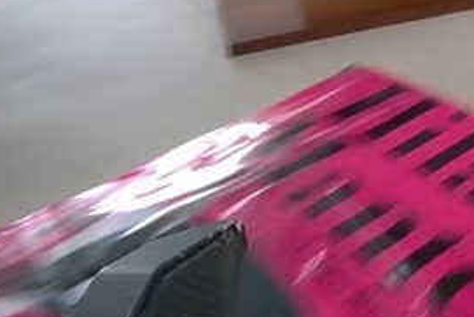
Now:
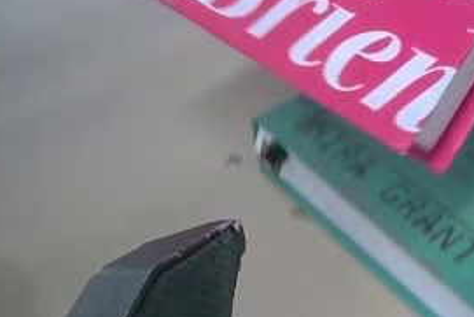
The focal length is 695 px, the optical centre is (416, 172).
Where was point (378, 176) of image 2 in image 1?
out of view
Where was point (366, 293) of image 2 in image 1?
out of view
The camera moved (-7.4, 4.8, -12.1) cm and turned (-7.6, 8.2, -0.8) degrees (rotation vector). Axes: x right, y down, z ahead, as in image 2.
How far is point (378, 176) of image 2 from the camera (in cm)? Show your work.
In image 1: out of view, so can't triangulate
Depth by eye ~ 29.9 cm
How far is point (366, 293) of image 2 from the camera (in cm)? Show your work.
In image 1: out of view, so can't triangulate
Depth by eye ~ 29.1 cm
